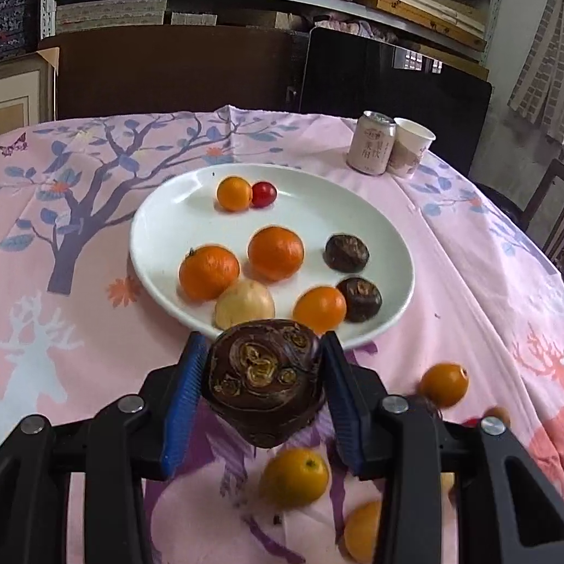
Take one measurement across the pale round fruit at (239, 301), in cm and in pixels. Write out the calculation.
Actual size ≈ 3.9 cm
Edge pixels: (215, 308), (270, 293)
Size in pixels = √((270 - 215)² + (308 - 293)²) = 57 px
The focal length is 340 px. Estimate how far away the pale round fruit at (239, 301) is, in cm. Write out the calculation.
Distance = focal length × actual size / size in pixels = 340 × 3.9 / 57 = 23.3 cm
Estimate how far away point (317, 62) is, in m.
1.024
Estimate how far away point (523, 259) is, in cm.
38.2
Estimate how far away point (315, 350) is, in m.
0.111
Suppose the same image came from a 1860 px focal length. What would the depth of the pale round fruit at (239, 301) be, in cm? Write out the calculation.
Distance = focal length × actual size / size in pixels = 1860 × 3.9 / 57 = 127.3 cm
